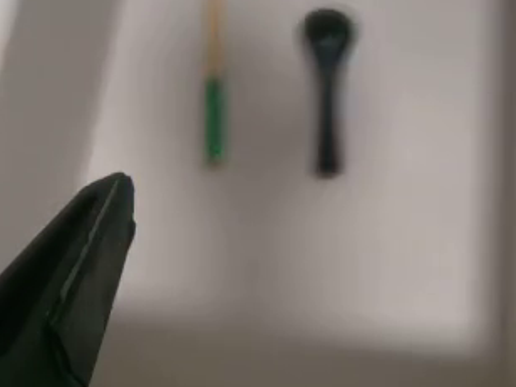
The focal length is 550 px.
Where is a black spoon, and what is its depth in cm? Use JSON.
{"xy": [329, 27], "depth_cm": 44.0}
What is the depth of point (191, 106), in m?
0.443
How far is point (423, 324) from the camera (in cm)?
41.5
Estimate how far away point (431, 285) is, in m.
0.421
